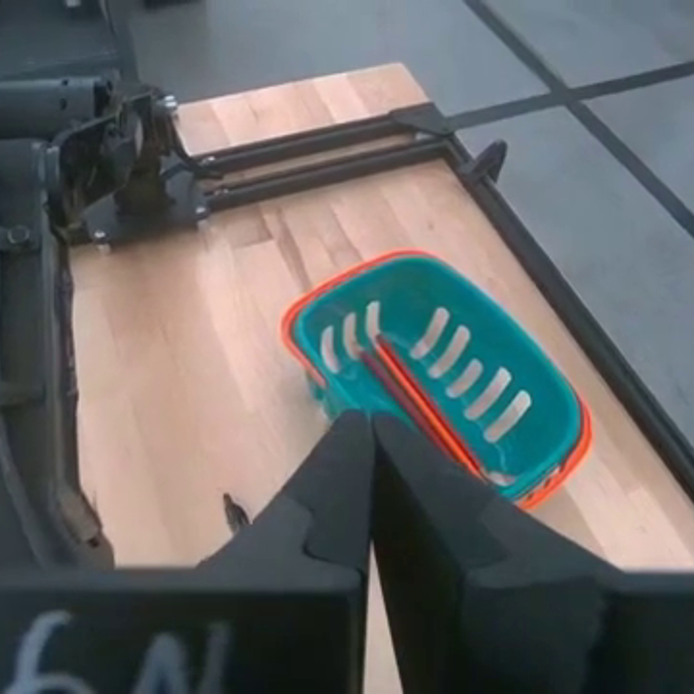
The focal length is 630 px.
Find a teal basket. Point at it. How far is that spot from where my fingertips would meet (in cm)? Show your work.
Where the fingertips would meet: at (372, 453), depth ≈ 10.9 cm
Teal basket: at (488, 376), depth ≈ 56.0 cm
Forward = object depth − fingertip depth = 56.0 − 10.9 = 45.1 cm
Right of the fingertips ≈ 14.7 cm
Down from the fingertips ≈ 0.9 cm
Distance = √(forward² + right² + down²) = √(45.1² + 14.7² + 0.9²) = 47.4 cm
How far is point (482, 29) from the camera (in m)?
2.489
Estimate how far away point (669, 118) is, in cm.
225.1
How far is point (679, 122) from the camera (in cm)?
224.0
